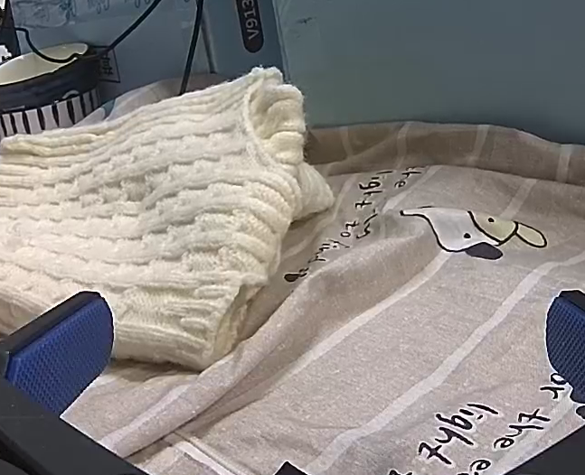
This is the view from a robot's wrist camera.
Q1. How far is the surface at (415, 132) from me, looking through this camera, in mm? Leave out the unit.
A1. 353

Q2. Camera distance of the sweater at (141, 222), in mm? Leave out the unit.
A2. 302

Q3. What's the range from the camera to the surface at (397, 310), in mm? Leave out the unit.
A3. 259

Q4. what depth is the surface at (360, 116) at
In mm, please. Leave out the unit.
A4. 379

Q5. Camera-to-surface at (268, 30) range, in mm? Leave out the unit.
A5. 476

